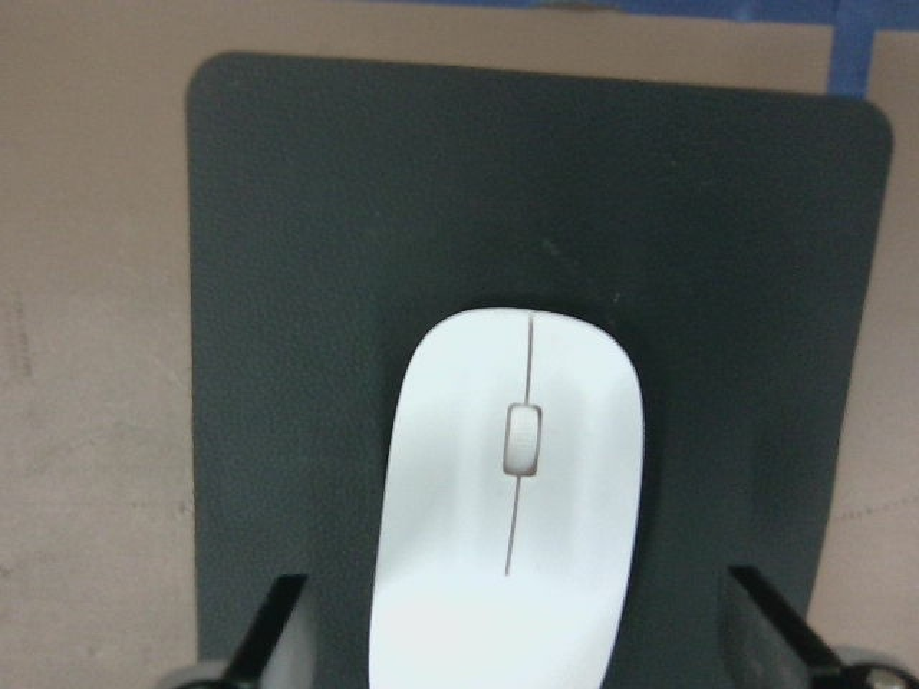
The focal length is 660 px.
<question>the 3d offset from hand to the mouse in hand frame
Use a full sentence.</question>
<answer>In the end effector's own frame, reaching the mouse takes a move of 0.001m left, 0.026m up and 0.009m back.</answer>
